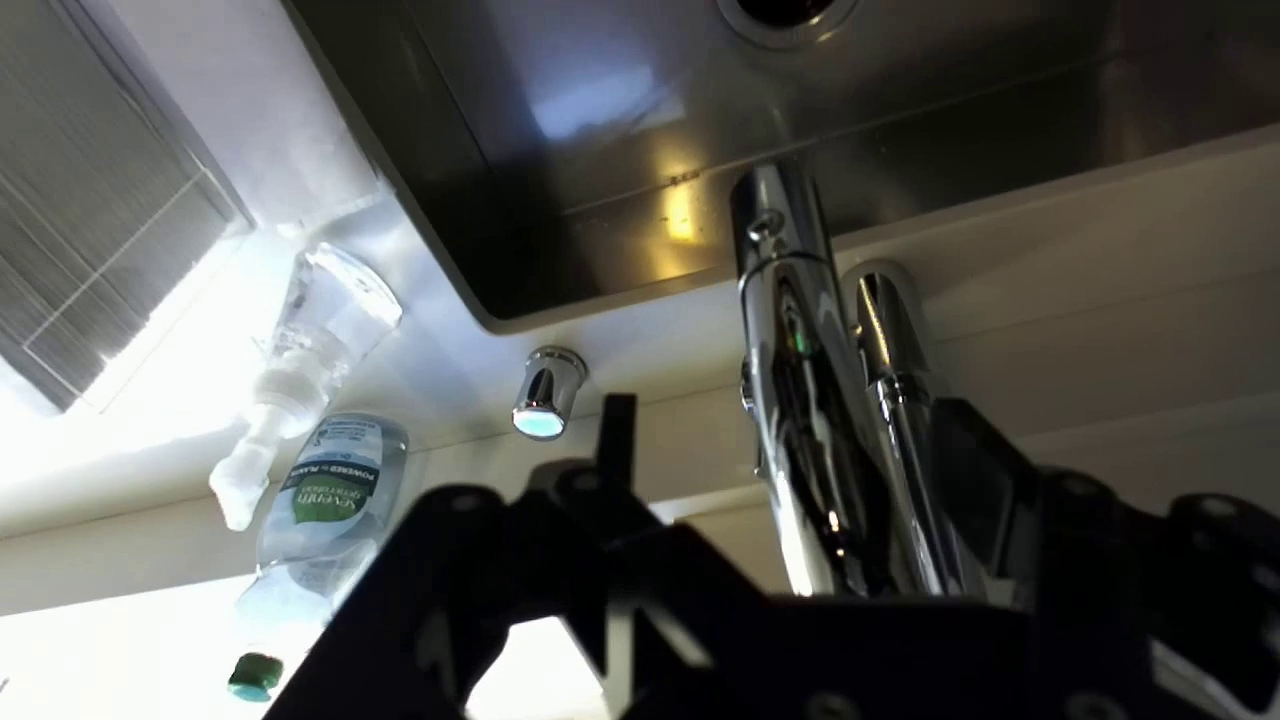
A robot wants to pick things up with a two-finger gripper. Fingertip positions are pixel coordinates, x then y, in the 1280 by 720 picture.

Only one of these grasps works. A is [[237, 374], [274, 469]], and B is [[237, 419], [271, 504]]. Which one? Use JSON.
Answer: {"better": "B", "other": "finger_hits_object"}

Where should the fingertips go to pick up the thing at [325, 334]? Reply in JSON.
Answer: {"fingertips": [[202, 457], [310, 445]]}

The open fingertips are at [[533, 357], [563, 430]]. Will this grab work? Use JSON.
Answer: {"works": true}

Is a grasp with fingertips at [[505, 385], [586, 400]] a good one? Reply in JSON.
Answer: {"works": true}

